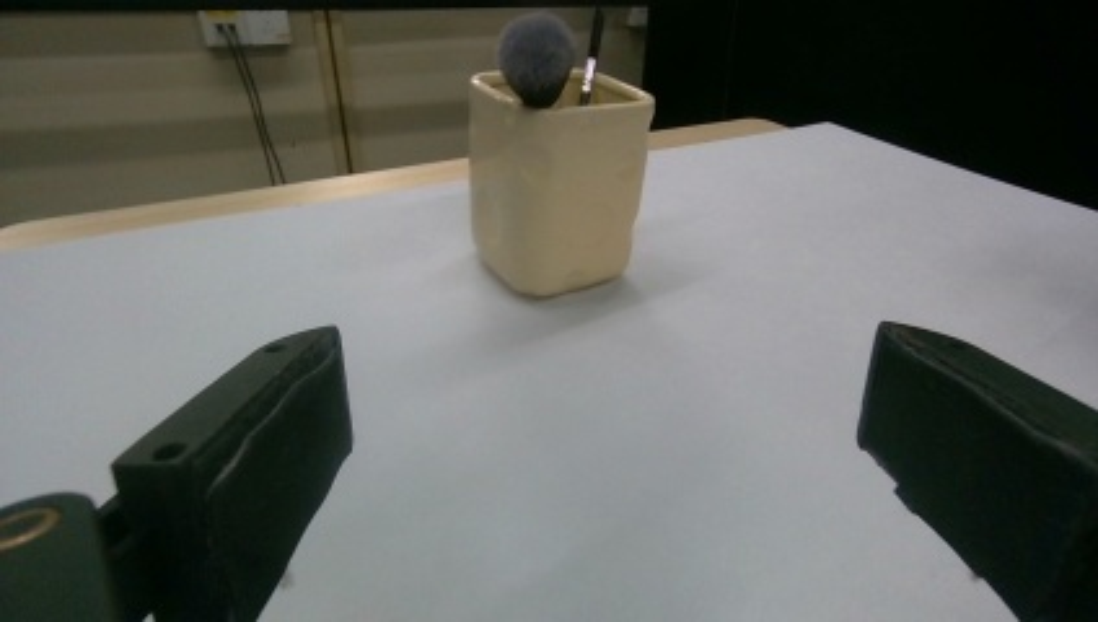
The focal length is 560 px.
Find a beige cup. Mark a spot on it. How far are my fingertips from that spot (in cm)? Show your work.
Where the fingertips would meet: at (597, 348), depth ≈ 11.4 cm
Beige cup: at (558, 159), depth ≈ 27.2 cm
Ahead = object depth - fingertip depth = 27.2 - 11.4 = 15.8 cm
Right of the fingertips ≈ -0.6 cm
Down from the fingertips ≈ -8.1 cm
Total distance = sqrt(ahead^2 + right^2 + down^2) = sqrt(15.8^2 + (-0.6)^2 + (-8.1)^2) = 17.8 cm
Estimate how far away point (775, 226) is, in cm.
42.4
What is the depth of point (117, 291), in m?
0.31
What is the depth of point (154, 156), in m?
1.22
